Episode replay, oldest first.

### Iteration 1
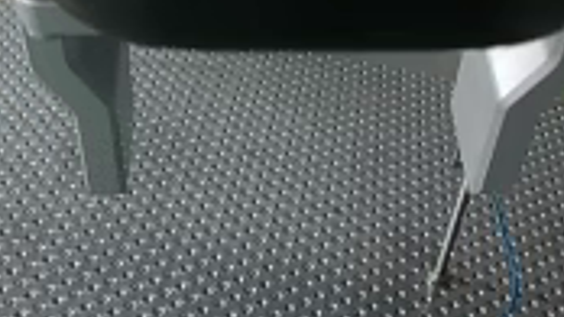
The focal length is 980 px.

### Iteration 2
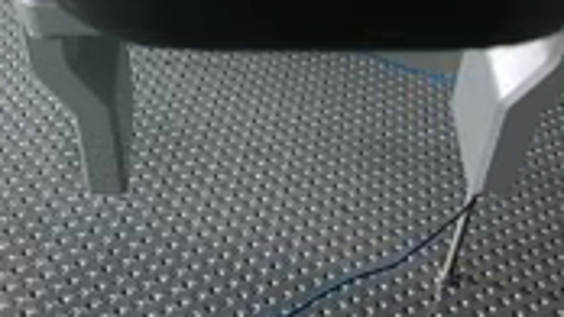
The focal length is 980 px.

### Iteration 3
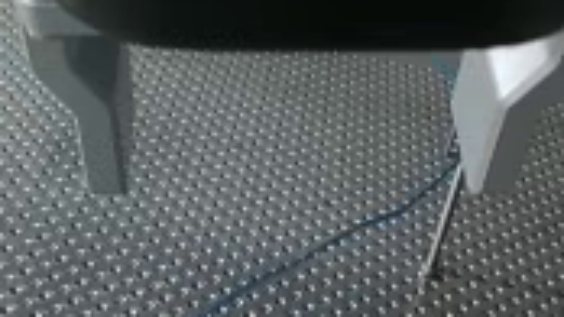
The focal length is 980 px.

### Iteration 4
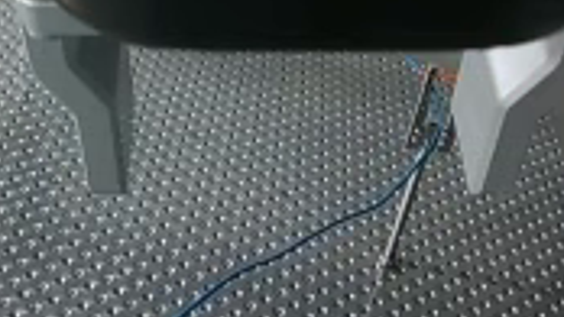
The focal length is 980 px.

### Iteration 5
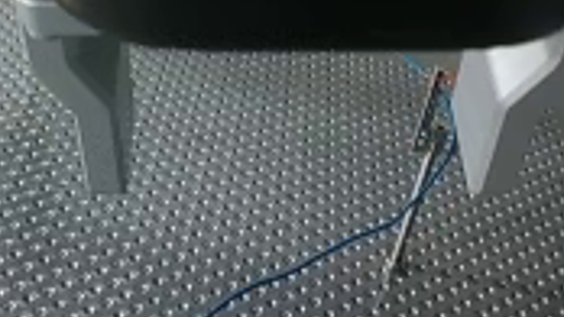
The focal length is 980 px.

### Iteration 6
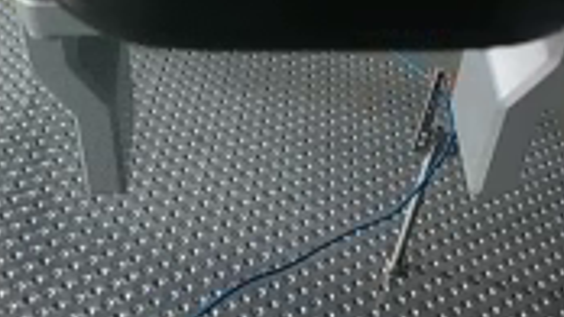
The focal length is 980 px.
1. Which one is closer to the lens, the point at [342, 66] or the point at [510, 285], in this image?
the point at [510, 285]
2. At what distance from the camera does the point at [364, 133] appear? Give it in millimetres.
around 894 mm
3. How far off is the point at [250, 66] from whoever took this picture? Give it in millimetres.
around 956 mm
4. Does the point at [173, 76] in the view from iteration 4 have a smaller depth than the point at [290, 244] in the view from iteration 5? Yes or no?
no
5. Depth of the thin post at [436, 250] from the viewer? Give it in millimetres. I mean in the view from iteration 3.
around 745 mm
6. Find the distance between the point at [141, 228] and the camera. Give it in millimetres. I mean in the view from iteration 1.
around 759 mm
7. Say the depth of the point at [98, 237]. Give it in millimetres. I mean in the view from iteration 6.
around 701 mm
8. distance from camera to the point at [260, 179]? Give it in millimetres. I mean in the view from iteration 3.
around 822 mm
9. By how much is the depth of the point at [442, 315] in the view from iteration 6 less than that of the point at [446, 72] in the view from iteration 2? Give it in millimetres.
337 mm
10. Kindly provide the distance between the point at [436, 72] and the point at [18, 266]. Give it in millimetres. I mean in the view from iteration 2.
around 521 mm
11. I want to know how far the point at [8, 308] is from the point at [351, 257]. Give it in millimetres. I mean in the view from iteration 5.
around 256 mm
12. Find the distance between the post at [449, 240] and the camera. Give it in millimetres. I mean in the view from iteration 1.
around 745 mm
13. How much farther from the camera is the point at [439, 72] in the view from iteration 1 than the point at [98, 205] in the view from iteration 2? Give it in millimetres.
291 mm
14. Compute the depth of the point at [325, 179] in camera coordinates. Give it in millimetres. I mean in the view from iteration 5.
around 820 mm
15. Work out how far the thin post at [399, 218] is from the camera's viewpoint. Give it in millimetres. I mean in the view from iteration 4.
around 722 mm
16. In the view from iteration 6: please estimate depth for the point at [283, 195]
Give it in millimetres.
around 789 mm
